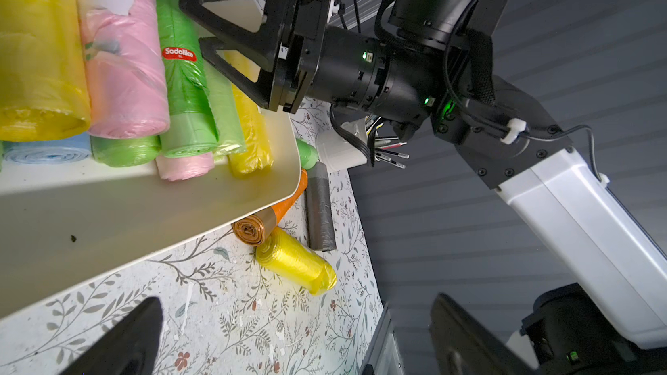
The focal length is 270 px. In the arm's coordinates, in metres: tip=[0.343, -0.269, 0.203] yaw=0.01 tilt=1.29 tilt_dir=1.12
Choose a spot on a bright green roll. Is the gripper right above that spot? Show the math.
Bright green roll: pixel (184, 89)
Going straight down, the gripper lands at: (63, 324)
Error right in the picture ≈ -0.009 m (measured parallel to the ground, though from here the point appears right of the landing spot)
Error up in the picture ≈ 0.145 m
Picture right, in the arm's axes = (cos(yaw), sin(yaw)) = (cos(0.01), sin(0.01)) = (1.000, 0.010)
Picture up, in the arm's axes = (-sin(yaw), cos(yaw)) = (-0.010, 1.000)
Move = error right * picture right + error up * picture up = -0.009 * (1.000, 0.010) + 0.145 * (-0.010, 1.000) = (-0.010, 0.145) m
Target = tip + move = (0.343, -0.269) + (-0.010, 0.145) = (0.333, -0.124) m
Distance to move = sqrt((-0.010)^2 + 0.145^2) = 0.145 m
Lined up (within 0.02 m)? 0.145 >= 0.02, so no
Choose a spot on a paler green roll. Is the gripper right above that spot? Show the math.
Paler green roll: pixel (227, 103)
Going straight down, the gripper lands at: (63, 324)
Error right in the picture ≈ 0.056 m
Error up in the picture ≈ 0.195 m
Picture right, in the arm's axes = (cos(yaw), sin(yaw)) = (cos(0.01), sin(0.01)) = (1.000, 0.010)
Picture up, in the arm's axes = (-sin(yaw), cos(yaw)) = (-0.010, 1.000)
Move = error right * picture right + error up * picture up = 0.056 * (1.000, 0.010) + 0.195 * (-0.010, 1.000) = (0.054, 0.196) m
Target = tip + move = (0.343, -0.269) + (0.054, 0.196) = (0.397, -0.073) m
Distance to move = sqrt(0.054^2 + 0.196^2) = 0.203 m
Lined up (within 0.02 m)? 0.203 >= 0.02, so no
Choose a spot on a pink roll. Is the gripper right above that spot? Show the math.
Pink roll: pixel (116, 38)
Going straight down, the gripper lands at: (63, 324)
Error right in the picture ≈ -0.063 m (measured parallel to the ground, though from here the point appears right of the landing spot)
Error up in the picture ≈ 0.135 m
Picture right, in the arm's axes = (cos(yaw), sin(yaw)) = (cos(0.01), sin(0.01)) = (1.000, 0.010)
Picture up, in the arm's axes = (-sin(yaw), cos(yaw)) = (-0.010, 1.000)
Move = error right * picture right + error up * picture up = -0.063 * (1.000, 0.010) + 0.135 * (-0.010, 1.000) = (-0.064, 0.134) m
Target = tip + move = (0.343, -0.269) + (-0.064, 0.134) = (0.279, -0.135) m
Distance to move = sqrt((-0.064)^2 + 0.134^2) = 0.148 m
Lined up (within 0.02 m)? 0.148 >= 0.02, so no
